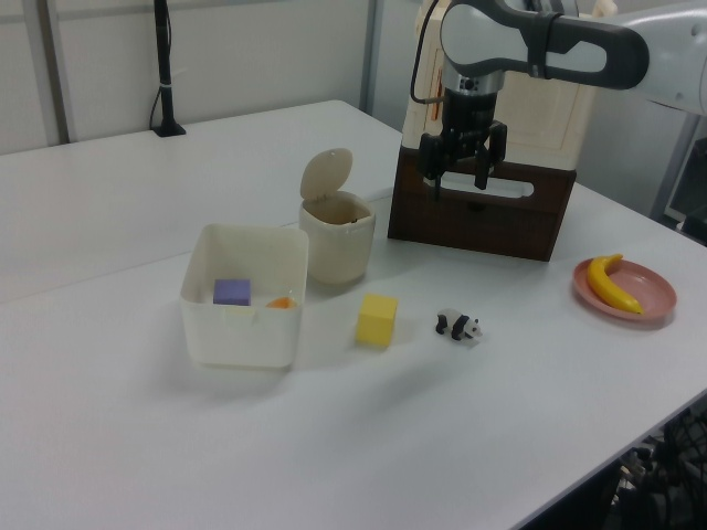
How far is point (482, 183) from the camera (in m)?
1.05
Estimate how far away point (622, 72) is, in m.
0.66
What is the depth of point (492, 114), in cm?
94.9
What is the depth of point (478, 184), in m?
1.06
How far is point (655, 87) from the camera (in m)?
0.66
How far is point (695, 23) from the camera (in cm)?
62.7
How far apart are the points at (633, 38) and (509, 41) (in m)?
0.13
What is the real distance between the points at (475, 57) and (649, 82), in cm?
19.3
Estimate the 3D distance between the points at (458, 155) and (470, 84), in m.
0.12
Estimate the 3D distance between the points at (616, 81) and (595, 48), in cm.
3.9
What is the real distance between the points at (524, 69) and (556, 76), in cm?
3.9
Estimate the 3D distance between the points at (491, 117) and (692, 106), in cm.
32.7
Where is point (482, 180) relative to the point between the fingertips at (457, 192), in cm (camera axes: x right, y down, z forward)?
3.9, -2.0, 0.9
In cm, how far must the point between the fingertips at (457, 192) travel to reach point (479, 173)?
4.8
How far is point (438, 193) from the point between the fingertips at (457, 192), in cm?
4.9
